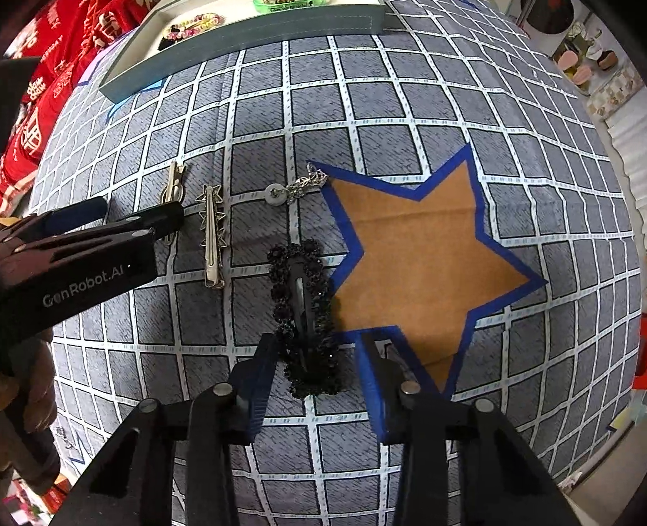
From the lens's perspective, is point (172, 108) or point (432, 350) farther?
point (172, 108)

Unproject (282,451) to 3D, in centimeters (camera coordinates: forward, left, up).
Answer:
(11.4, 2.2, -10.5)

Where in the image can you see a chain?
(294, 190)

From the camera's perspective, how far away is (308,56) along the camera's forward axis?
151 millimetres

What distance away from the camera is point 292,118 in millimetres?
142

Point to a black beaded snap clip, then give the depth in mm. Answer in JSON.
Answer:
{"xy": [307, 313], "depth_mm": 122}

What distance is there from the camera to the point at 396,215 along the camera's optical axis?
12.9 cm

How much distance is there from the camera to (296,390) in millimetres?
114

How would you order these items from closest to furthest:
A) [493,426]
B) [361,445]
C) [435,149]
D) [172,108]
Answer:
[493,426]
[361,445]
[435,149]
[172,108]

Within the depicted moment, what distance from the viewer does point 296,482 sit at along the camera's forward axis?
110 mm

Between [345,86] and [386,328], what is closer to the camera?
[386,328]

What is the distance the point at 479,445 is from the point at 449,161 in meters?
0.143

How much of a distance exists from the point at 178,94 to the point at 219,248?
15.2cm

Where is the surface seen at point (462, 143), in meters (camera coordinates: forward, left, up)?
(0.134, -0.089, 0.077)

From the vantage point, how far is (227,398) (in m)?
0.069

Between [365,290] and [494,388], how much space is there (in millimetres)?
100

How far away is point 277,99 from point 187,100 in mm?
81

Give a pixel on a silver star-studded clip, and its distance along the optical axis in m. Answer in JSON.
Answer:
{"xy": [212, 234], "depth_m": 0.130}

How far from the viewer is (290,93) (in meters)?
0.145

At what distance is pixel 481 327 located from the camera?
0.386ft
